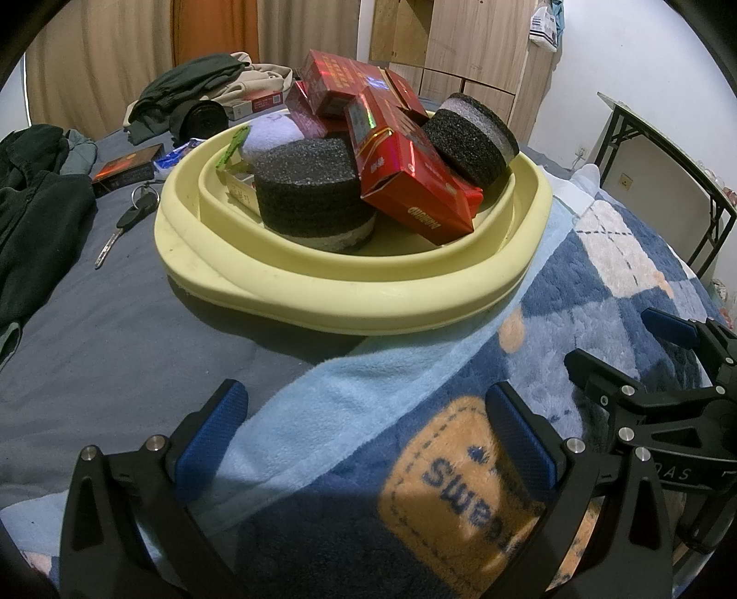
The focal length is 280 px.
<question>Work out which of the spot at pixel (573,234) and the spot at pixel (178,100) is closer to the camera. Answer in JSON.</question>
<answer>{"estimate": "spot at pixel (573,234)"}</answer>
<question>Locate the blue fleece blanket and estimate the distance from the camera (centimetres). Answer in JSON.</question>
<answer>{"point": [530, 350], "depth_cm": 11}</answer>
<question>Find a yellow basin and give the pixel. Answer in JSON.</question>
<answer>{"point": [350, 295]}</answer>
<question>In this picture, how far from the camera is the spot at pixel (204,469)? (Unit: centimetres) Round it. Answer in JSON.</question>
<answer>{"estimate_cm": 7}</answer>
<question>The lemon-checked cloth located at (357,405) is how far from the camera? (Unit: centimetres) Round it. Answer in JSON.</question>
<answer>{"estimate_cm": null}</answer>
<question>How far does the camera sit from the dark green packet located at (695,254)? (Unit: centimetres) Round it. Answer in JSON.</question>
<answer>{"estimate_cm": null}</answer>
